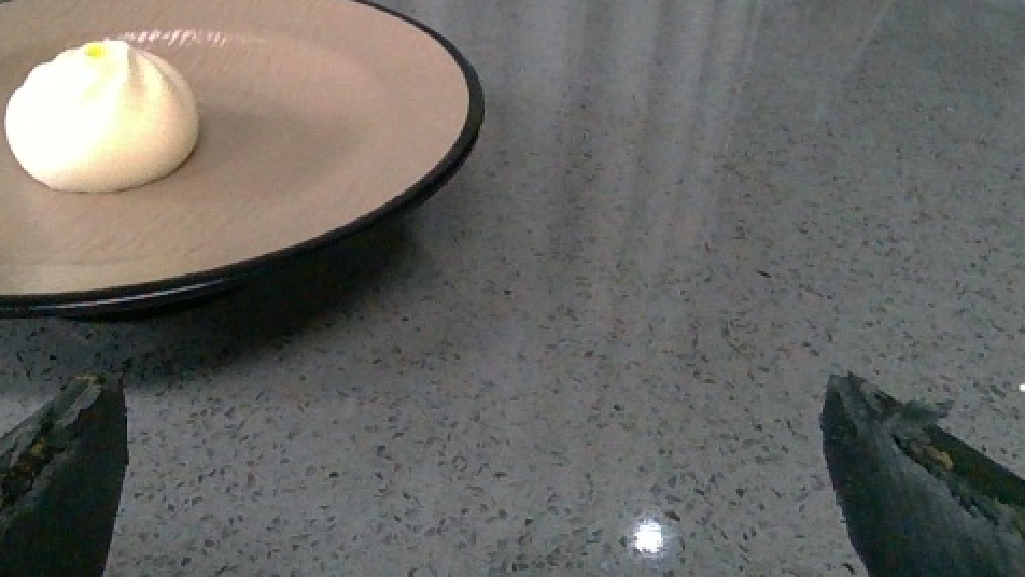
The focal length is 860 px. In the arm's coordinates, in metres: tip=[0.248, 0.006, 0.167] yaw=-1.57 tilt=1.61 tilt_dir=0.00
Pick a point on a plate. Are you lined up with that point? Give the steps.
Plate: pixel (341, 145)
Spot straight below the gripper: below the image
Offset right in the image ~ -0.025 m
Offset up in the image ~ 0.183 m
Image right, in the arm's axes = (cos(yaw), sin(yaw)) = (cos(-1.57), sin(-1.57)) = (0.001, -1.000)
Image up, in the arm's axes = (-sin(yaw), cos(yaw)) = (1.000, 0.001)
Move = offset right * image right + offset up * image up = -0.025 * (0.001, -1.000) + 0.183 * (1.000, 0.001) = (0.183, 0.025) m
Target = tip + move = (0.248, 0.006) + (0.183, 0.025) = (0.431, 0.031) m
Distance to move = sqrt(0.183**2 + 0.025**2) = 0.185 m
Lined up (within 0.02 m)? 0.185 >= 0.02, so no
